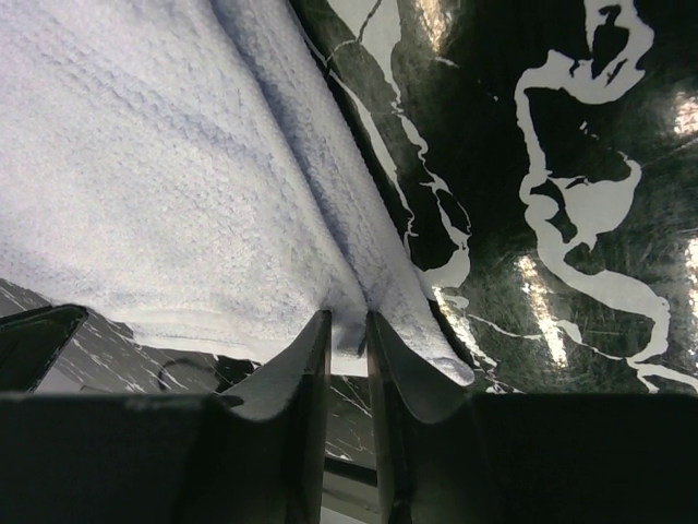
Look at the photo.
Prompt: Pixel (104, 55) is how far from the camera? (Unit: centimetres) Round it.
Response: 11 centimeters

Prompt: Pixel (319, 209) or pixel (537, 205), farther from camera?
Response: pixel (319, 209)

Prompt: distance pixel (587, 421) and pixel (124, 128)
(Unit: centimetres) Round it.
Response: 14 centimeters

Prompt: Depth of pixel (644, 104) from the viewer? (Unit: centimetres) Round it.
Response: 7 centimeters

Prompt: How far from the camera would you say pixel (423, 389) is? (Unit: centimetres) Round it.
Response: 8 centimeters

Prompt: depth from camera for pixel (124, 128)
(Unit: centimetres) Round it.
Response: 13 centimeters

